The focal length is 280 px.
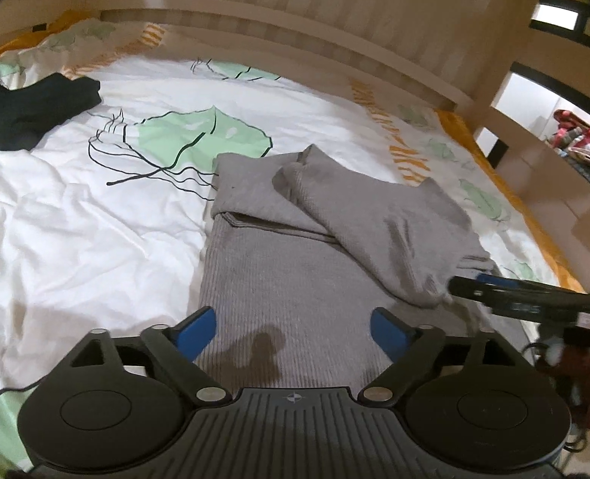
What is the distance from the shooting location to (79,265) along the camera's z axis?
179 millimetres

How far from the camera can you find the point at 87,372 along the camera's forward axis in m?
0.056

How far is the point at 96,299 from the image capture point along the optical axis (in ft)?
0.551

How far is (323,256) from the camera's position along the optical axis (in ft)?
0.866

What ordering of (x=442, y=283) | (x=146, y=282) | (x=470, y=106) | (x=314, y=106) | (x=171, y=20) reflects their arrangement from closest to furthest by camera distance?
(x=146, y=282) → (x=442, y=283) → (x=314, y=106) → (x=171, y=20) → (x=470, y=106)

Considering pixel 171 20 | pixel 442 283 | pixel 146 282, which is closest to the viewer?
pixel 146 282

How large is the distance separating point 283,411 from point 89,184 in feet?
0.991

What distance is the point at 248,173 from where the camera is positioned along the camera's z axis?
30.8 cm

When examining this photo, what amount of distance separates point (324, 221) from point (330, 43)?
974 mm

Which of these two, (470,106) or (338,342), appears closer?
(338,342)

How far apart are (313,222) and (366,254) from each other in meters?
0.059

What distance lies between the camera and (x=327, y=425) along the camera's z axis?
0.049 m

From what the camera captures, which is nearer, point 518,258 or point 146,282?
point 146,282

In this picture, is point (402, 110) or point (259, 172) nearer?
point (259, 172)

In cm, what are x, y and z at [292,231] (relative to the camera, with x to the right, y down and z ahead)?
(-0.2, -0.7, 26.8)

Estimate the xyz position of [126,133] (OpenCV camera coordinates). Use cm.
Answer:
(-23.7, -15.1, 32.6)

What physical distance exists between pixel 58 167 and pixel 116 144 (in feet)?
0.283

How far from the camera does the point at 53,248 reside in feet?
0.580

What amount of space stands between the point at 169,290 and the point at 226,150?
228 millimetres

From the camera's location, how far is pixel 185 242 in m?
0.231

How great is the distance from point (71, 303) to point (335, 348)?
8.12 inches

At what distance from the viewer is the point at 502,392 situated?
4.9cm

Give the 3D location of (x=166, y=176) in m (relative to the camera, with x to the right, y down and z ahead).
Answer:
(-0.142, -0.070, 0.285)
